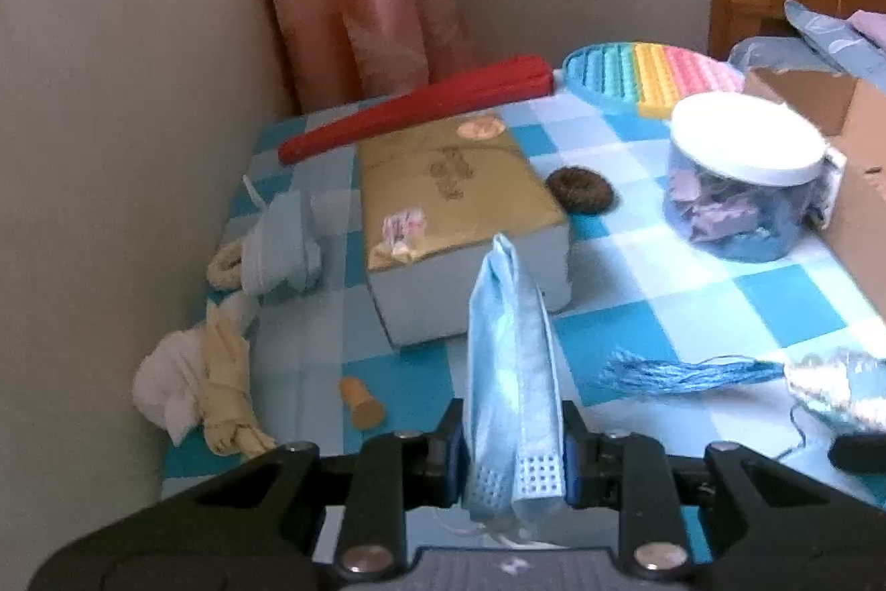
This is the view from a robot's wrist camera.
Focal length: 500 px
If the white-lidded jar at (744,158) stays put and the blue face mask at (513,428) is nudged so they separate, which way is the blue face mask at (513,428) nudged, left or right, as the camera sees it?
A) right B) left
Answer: B
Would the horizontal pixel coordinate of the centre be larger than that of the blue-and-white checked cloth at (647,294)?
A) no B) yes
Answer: A
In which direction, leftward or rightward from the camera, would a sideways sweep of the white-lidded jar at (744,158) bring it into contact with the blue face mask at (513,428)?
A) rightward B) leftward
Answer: B
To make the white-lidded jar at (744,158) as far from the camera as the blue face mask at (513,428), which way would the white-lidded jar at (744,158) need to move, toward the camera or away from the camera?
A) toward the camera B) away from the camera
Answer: A
